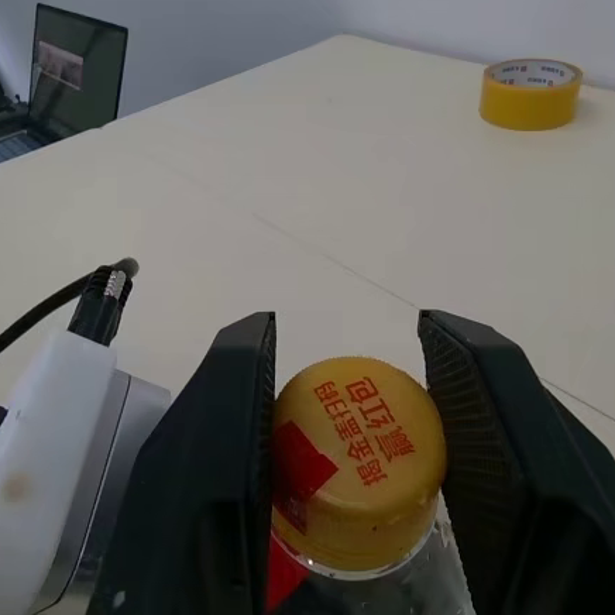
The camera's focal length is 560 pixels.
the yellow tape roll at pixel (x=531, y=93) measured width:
0.082 metres
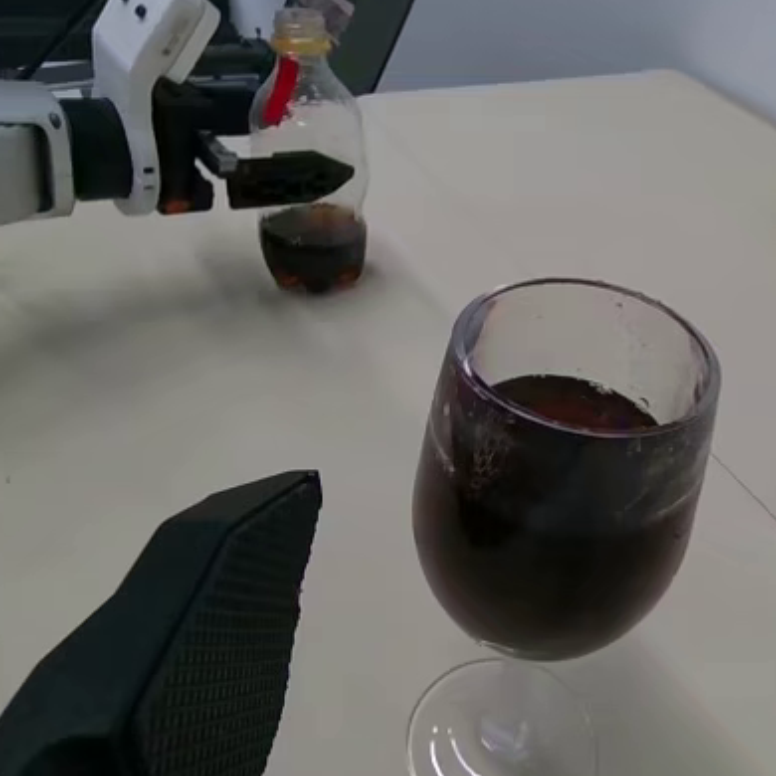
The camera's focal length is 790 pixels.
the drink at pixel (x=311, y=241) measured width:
0.059 metres
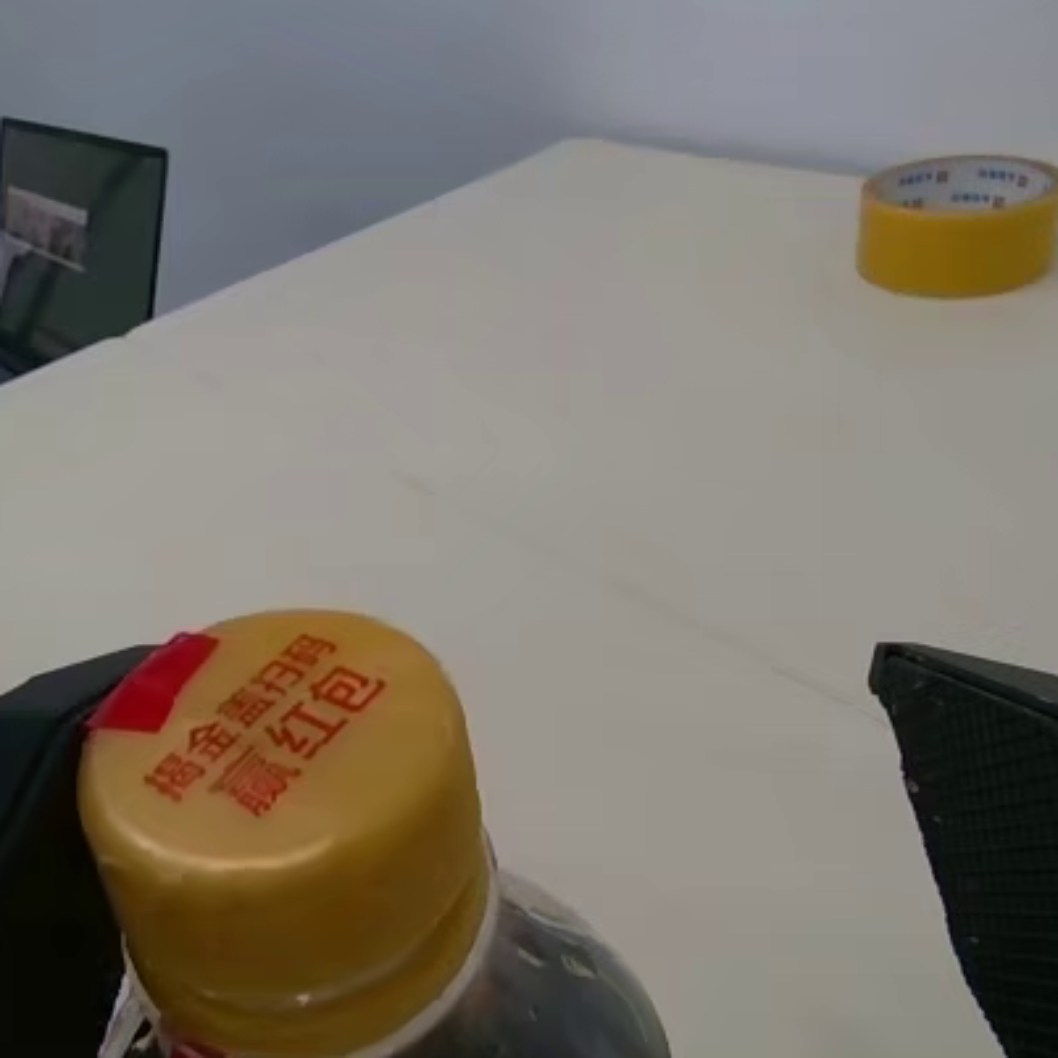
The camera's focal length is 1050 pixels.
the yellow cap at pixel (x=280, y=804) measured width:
0.026 metres
